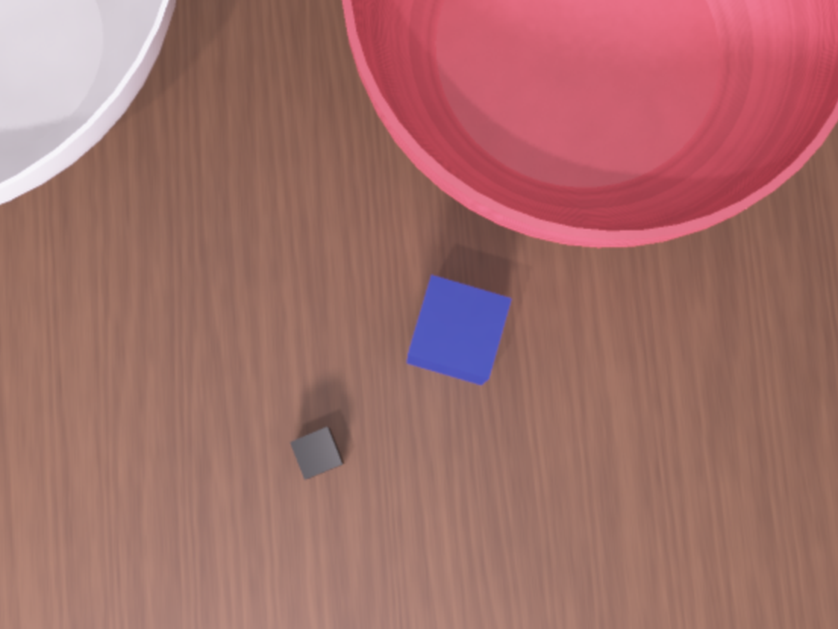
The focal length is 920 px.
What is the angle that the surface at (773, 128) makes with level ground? roughly 55°
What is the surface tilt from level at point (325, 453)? roughly 0°
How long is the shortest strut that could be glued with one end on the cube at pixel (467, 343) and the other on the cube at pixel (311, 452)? roughly 4.5 cm
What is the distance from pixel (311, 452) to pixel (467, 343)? roughly 8.3 cm
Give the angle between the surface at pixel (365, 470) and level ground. roughly 0°
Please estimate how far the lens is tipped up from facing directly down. roughly 9°
